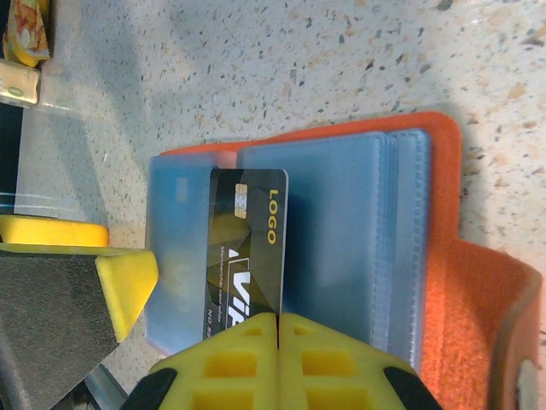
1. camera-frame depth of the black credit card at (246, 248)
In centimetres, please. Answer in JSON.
{"result_cm": 10.3}
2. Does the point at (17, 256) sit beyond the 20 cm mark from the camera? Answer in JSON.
{"result": false}
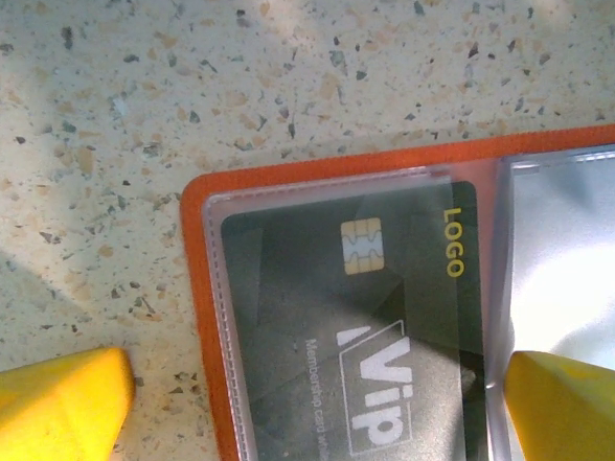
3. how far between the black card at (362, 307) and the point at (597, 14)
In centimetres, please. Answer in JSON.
{"result_cm": 8.6}
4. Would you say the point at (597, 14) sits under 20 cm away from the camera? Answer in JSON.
{"result": true}
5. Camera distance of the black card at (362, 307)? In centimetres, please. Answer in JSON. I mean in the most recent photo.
{"result_cm": 9.3}
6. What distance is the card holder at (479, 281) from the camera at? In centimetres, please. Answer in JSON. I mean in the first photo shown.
{"result_cm": 7.5}
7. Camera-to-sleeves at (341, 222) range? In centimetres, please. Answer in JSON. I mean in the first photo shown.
{"result_cm": 9.0}
